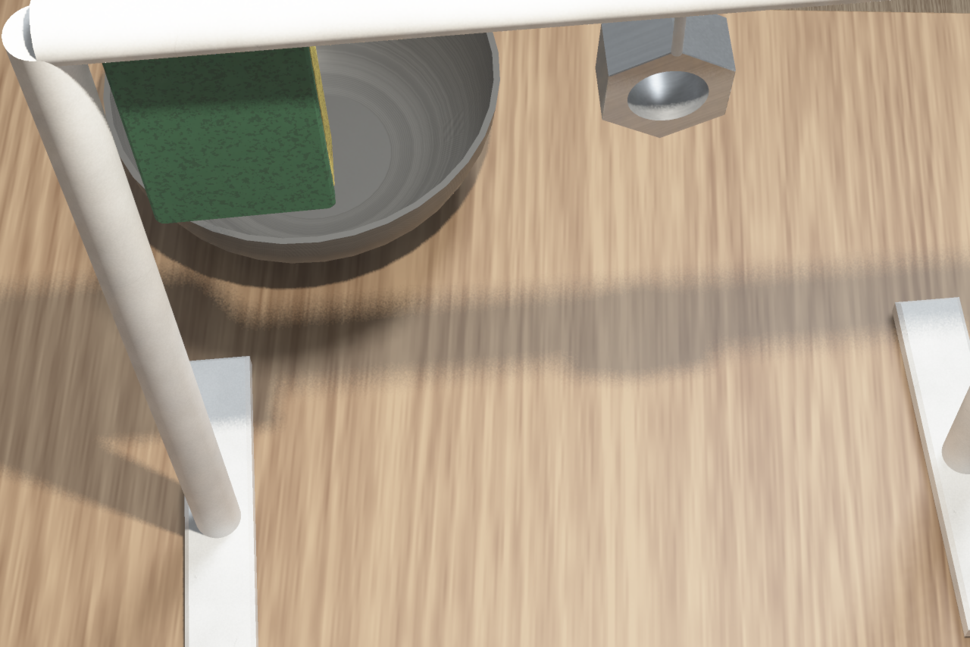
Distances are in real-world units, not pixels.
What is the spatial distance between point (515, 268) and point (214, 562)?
0.664 ft

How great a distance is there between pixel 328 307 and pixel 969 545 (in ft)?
1.018

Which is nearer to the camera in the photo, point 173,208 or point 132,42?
point 132,42

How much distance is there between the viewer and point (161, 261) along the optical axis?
0.878 m

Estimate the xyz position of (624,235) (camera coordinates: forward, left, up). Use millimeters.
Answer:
(880, -67, 42)

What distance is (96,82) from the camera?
0.932m

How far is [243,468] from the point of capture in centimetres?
81.0

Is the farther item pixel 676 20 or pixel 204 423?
pixel 204 423

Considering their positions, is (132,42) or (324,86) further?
(324,86)

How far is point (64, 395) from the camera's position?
84.4 cm

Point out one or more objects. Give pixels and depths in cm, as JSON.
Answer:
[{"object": "sponge", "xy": [227, 132], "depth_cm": 55.2}]

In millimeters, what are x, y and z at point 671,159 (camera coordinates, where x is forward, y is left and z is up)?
(901, -92, 81)

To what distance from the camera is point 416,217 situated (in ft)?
2.683

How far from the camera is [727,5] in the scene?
505 millimetres

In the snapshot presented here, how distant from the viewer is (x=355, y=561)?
80.0 cm

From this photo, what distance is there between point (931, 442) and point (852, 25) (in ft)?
0.800

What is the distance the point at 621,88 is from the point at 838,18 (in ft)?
1.394

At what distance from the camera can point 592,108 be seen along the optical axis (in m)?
0.917
